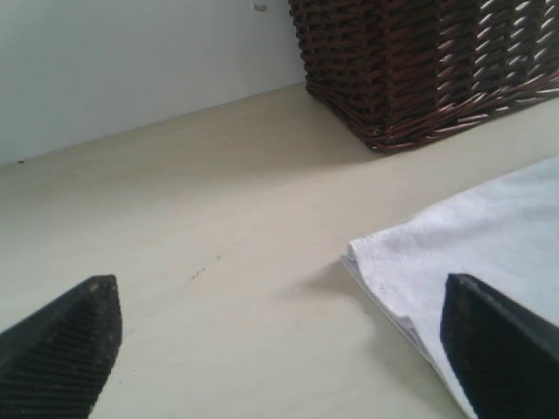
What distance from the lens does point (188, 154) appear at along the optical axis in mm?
558

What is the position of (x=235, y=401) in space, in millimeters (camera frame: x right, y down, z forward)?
(-27, 134, 273)

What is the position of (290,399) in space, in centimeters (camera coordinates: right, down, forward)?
(0.8, 12.9, 26.7)

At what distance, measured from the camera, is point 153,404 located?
28.3 cm

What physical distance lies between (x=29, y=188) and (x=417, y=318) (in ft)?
1.662

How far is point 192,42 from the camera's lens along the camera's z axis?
2.006 ft

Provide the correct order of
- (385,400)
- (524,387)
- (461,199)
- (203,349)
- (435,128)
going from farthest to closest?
1. (435,128)
2. (461,199)
3. (203,349)
4. (385,400)
5. (524,387)

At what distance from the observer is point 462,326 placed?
0.108 metres

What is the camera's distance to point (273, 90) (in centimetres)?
67.8

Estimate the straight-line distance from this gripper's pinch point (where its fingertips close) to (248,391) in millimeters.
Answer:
186

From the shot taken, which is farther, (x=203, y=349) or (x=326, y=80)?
(x=326, y=80)

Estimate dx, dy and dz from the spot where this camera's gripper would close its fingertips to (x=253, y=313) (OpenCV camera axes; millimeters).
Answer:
(-20, 62, 207)

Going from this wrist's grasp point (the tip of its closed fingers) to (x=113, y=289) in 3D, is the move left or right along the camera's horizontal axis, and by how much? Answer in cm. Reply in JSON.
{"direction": "left", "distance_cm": 4.6}

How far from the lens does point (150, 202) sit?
483 millimetres

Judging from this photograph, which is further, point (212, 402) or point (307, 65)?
point (307, 65)

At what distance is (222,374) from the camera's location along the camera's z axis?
0.290 m

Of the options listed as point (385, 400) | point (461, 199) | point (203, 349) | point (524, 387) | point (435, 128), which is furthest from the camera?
point (435, 128)

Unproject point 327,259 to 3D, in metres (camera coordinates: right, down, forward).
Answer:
(0.041, 0.058, 0.357)

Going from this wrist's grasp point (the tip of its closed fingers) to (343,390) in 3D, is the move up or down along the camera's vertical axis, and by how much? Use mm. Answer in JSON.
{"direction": "down", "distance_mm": 91}

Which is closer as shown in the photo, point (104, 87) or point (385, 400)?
point (385, 400)

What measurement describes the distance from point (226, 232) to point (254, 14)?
0.352 meters

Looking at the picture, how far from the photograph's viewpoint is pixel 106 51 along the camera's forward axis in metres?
0.590

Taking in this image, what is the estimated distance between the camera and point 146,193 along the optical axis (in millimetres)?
500

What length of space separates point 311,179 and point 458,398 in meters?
0.257

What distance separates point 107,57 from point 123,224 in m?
0.267

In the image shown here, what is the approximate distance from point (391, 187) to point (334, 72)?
0.169m
